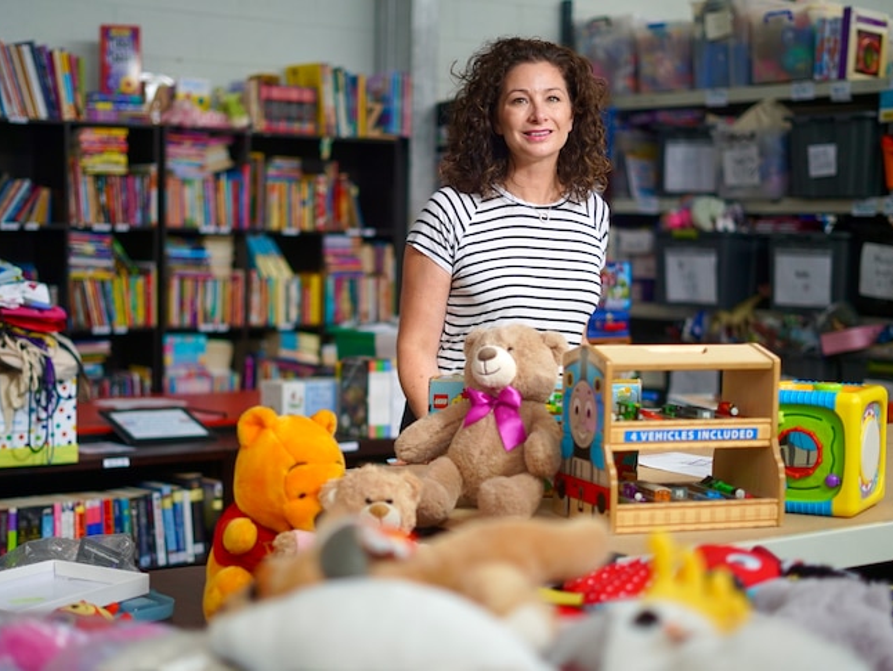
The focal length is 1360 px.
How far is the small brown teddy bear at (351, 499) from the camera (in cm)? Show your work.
Endpoints: (275, 537), (417, 515)
Physical size ≈ 18.2 cm
Size in the image = √((417 − 275)² + (537 − 515)²) = 144 px
Depth = focal length × physical size ÷ size in the image = 1360 × 18.2 ÷ 144 = 171.9 cm
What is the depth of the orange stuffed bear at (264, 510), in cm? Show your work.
Endpoints: (256, 406), (208, 620)
Physical size ≈ 29.3 cm
Size in the image = √((256 − 208)² + (620 − 406)²) = 219 px
Depth = focal length × physical size ÷ size in the image = 1360 × 29.3 ÷ 219 = 182.0 cm
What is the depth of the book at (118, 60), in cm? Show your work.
Endpoints: (119, 24), (119, 94)
Physical size ≈ 32.3 cm
Size in the image = 94 − 24 = 70 px
Depth = focal length × physical size ÷ size in the image = 1360 × 32.3 ÷ 70 = 627.5 cm
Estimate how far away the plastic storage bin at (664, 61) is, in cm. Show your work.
Endpoints: (664, 21), (664, 92)
Physical size ≈ 31.9 cm
Size in the image = 92 − 21 = 71 px
Depth = focal length × physical size ÷ size in the image = 1360 × 31.9 ÷ 71 = 611.0 cm
